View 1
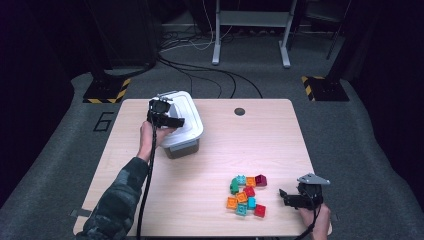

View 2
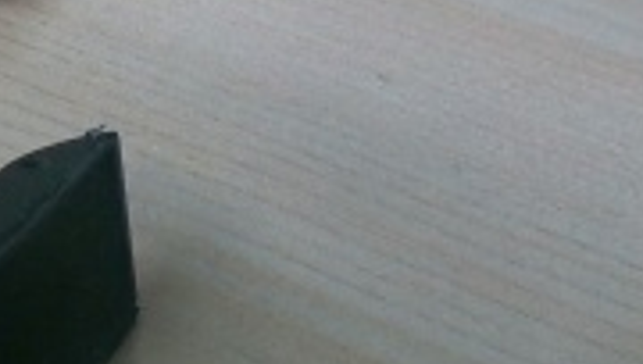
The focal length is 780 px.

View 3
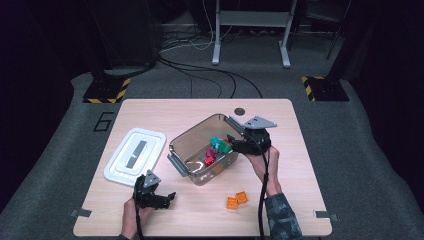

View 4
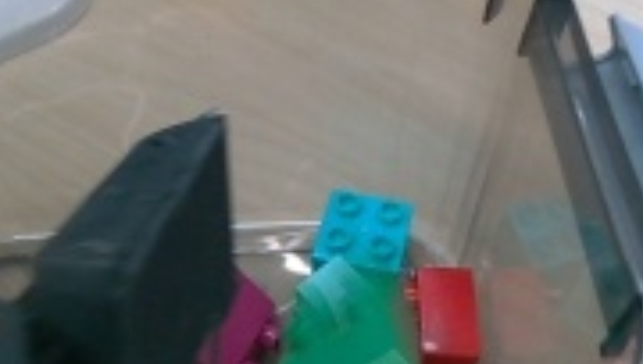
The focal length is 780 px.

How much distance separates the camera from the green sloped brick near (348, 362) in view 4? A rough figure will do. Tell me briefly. Roughly 10 inches from the viewpoint.
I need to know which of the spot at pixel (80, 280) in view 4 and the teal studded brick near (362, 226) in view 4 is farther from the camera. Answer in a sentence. The teal studded brick near (362, 226) in view 4 is further.
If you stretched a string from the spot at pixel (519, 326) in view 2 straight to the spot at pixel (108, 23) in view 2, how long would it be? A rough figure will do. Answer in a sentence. I'd say 3 inches.
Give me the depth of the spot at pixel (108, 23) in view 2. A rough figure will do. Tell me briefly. Maybe 5 inches.
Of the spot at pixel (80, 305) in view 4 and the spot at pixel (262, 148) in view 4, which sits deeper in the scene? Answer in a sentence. The spot at pixel (262, 148) in view 4 is the more distant one.
